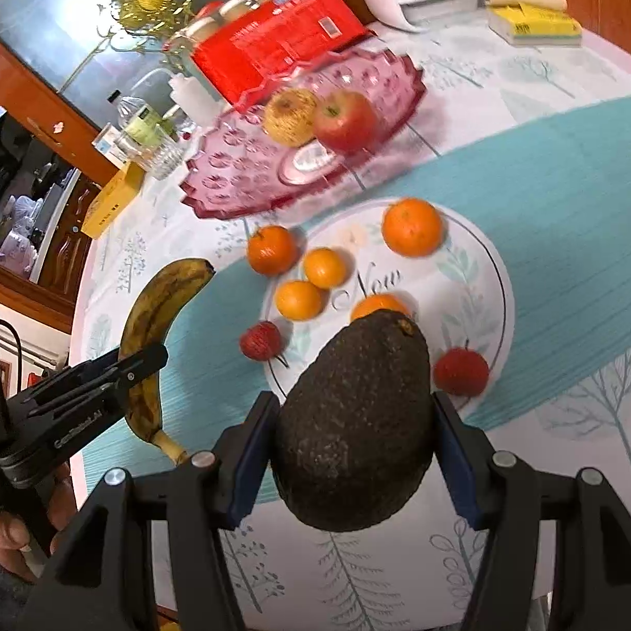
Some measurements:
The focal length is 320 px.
For someone being photographed and looking back at this camera, is the white plate seen at x=456, y=291 on their right or left?

left

With y pointing up, when moving the mouse from the dark avocado to the small orange seen at x=413, y=225, is the vertical offset negative or positive?

positive

To drag the small orange seen at x=413, y=225 away from the centre of the photo, which way should it be pulled, right or left?

right

Working up from the photo's lower edge, would the small orange seen at x=413, y=225 be met later than the dark avocado?

yes

